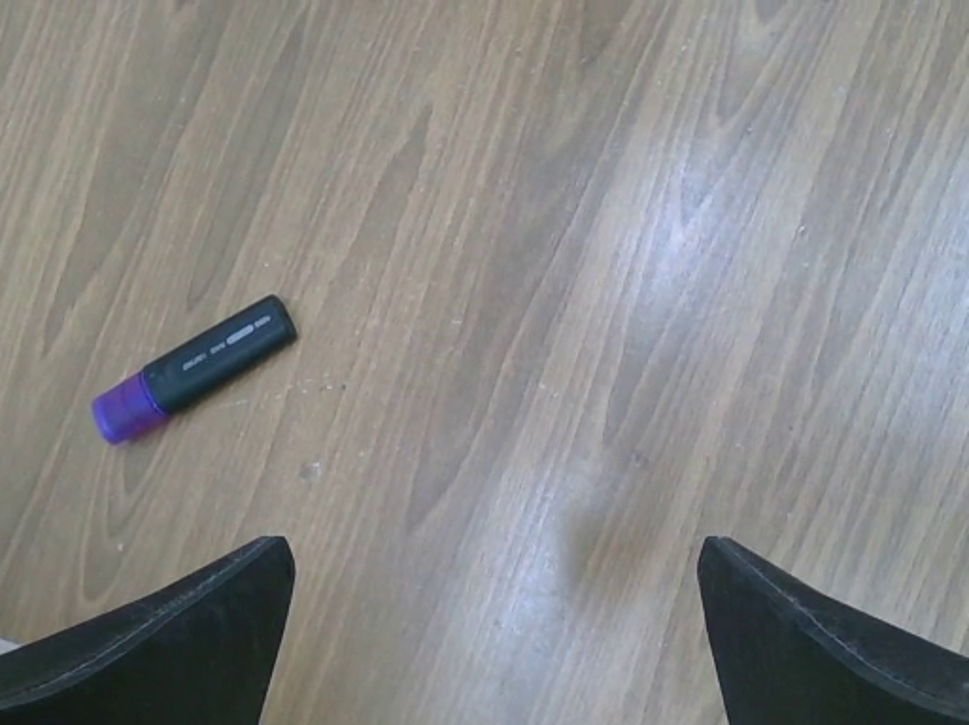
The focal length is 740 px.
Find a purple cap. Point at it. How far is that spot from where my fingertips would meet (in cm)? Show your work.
Where the fingertips would meet: pixel (492, 555), depth ≈ 14.9 cm
Purple cap: pixel (127, 414), depth ≈ 35.0 cm
Forward = object depth - fingertip depth = 35.0 - 14.9 = 20.1 cm
Right of the fingertips ≈ -18.3 cm
Down from the fingertips ≈ -4.2 cm
Total distance = sqrt(forward^2 + right^2 + down^2) = sqrt(20.1^2 + (-18.3)^2 + (-4.2)^2) = 27.5 cm
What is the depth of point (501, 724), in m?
0.319
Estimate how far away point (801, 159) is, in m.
0.303
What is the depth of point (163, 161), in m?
0.371
